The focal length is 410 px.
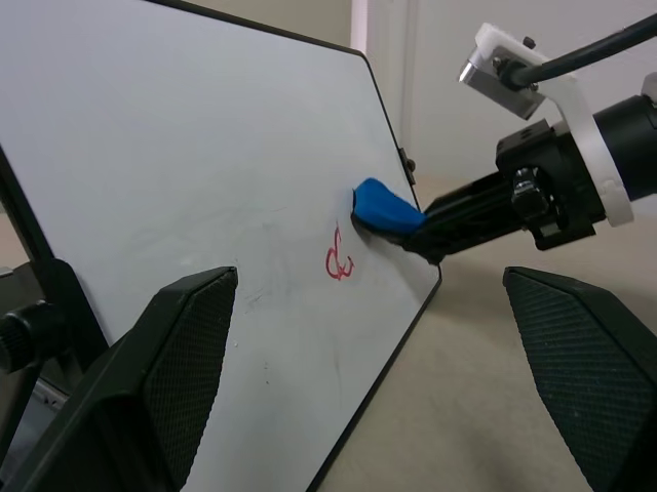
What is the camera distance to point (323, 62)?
0.260 metres

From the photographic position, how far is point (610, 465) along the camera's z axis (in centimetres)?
6.5

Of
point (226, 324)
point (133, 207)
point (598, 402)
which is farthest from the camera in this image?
point (133, 207)

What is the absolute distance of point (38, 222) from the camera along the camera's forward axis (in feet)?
0.340

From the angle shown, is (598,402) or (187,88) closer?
(598,402)

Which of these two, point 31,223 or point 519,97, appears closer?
point 31,223

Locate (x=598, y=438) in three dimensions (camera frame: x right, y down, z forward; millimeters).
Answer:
(46, 32, 68)

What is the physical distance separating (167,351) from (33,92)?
0.094 meters

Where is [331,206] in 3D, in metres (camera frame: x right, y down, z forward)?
(0.001, -0.022, 0.221)

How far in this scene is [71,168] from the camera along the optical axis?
4.46 inches

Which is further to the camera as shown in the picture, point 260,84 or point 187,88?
point 260,84

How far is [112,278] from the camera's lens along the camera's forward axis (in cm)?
11.5

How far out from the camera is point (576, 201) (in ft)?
0.617

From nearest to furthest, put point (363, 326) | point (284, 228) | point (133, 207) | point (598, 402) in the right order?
point (598, 402) < point (133, 207) < point (284, 228) < point (363, 326)

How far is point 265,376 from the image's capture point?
0.501 feet

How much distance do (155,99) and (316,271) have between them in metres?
0.101

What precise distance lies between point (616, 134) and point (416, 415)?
0.161m

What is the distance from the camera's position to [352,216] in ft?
0.772

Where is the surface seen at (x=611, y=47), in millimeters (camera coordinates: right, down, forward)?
(100, -71, 141)

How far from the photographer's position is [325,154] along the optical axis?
0.229 m

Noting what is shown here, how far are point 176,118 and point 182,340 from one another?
4.14 inches

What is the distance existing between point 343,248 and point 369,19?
734 mm

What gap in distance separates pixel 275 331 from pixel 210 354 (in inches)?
3.22
